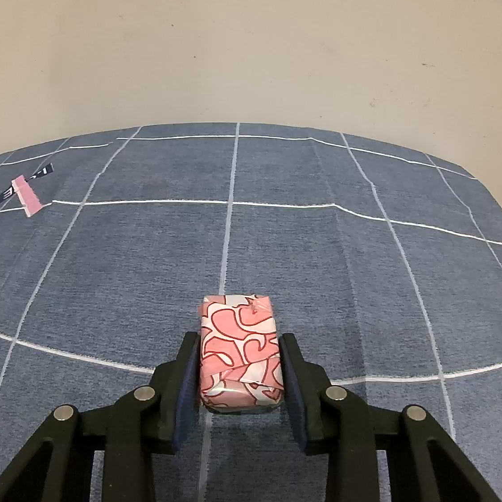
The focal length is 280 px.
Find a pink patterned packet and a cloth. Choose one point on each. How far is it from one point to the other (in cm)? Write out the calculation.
Pink patterned packet: pixel (238, 353), depth ≈ 10.1 cm
Cloth: pixel (330, 259), depth ≈ 16.3 cm
Offset across the image ≈ 6.8 cm
Depth offset = 16.3 - 10.1 = 6.2 cm
Distance = √(offset across the image² + depth offset²) = √(6.8² + 6.2²) = 9.2 cm
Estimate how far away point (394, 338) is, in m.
0.13
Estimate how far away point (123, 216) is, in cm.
18.7
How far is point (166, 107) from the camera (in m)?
0.29
